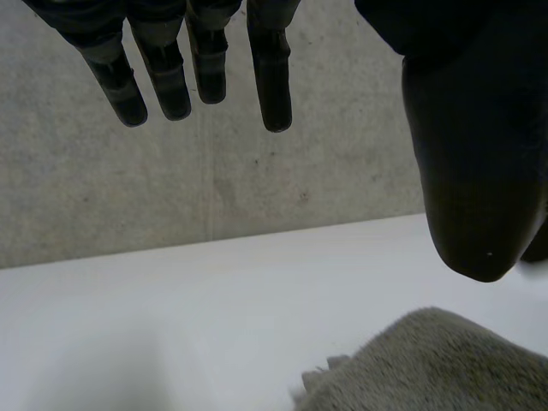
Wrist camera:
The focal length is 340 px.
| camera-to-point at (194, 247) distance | 62 cm. |
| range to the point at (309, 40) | 68 cm. |
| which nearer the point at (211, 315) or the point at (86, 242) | The point at (211, 315). |
